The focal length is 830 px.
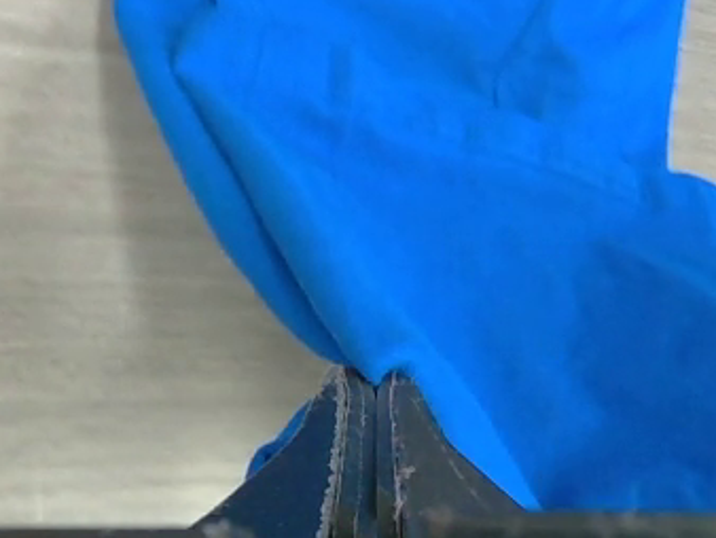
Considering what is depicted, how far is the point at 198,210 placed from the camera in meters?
0.306

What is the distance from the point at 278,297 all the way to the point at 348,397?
0.485 feet

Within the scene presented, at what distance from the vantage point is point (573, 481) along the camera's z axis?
28.1 cm

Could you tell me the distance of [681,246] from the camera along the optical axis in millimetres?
325

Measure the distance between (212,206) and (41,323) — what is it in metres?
0.072

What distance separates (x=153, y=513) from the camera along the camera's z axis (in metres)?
0.294

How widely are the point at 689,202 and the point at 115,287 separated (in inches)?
9.03

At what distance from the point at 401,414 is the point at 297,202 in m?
0.158

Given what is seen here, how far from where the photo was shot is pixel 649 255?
0.322 metres

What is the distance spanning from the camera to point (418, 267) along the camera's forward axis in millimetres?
310

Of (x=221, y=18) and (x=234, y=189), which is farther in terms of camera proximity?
(x=221, y=18)

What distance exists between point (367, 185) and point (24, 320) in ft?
0.422

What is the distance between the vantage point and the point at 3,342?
28.1cm

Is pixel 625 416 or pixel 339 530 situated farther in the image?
pixel 625 416

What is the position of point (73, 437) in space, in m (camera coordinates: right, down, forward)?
(-0.097, 0.058, 0.286)

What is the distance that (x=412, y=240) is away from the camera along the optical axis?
1.027 ft

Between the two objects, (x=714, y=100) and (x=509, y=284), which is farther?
(x=714, y=100)

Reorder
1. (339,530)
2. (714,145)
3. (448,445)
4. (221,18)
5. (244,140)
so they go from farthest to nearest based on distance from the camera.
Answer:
(714,145) → (221,18) → (244,140) → (448,445) → (339,530)

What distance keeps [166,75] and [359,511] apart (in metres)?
0.228

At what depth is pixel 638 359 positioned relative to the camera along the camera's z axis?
0.979ft

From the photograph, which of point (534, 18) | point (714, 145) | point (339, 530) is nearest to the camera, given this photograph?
point (339, 530)

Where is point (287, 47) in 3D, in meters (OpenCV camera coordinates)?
(-0.026, -0.081, 0.307)

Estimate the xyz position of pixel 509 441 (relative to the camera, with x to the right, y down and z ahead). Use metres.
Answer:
(0.055, 0.063, 0.298)
